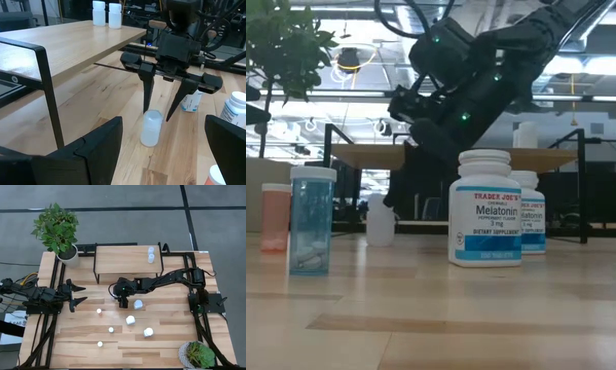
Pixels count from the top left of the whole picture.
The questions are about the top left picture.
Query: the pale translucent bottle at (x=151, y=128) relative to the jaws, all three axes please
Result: left 0.4 cm, down 9.7 cm, forward 15.2 cm
